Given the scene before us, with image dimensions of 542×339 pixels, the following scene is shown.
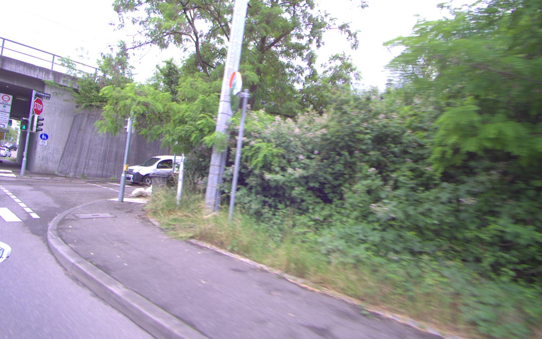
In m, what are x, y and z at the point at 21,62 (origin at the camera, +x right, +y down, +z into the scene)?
(-14.51, -6.35, 16.11)

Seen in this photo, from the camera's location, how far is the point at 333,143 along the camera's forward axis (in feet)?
18.8

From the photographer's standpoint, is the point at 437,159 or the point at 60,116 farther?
the point at 60,116

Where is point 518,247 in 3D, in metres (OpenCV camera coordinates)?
(3.53, 0.97, 4.00)

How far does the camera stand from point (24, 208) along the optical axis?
22.4 ft

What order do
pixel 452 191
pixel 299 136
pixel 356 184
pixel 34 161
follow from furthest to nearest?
pixel 34 161 > pixel 299 136 > pixel 356 184 > pixel 452 191

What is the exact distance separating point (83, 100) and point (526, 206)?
2080 centimetres

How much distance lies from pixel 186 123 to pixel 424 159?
246 inches

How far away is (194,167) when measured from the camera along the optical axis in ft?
27.3

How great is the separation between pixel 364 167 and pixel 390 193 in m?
0.80

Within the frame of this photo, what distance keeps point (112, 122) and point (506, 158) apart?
28.3 feet

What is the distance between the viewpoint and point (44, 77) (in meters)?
16.9

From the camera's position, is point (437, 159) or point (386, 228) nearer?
point (437, 159)

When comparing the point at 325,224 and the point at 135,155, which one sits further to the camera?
the point at 135,155

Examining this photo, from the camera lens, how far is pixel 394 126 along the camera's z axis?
5.19 m

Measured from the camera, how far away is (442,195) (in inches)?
171

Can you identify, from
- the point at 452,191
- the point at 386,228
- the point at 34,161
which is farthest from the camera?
the point at 34,161

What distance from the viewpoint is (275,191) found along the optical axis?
21.3 ft

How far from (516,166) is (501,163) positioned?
374mm

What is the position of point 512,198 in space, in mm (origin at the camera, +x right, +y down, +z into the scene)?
(3801, 329, 4408)

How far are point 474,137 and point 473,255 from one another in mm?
1856

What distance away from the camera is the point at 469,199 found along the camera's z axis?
4042 millimetres

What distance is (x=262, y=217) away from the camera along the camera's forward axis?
21.4 ft
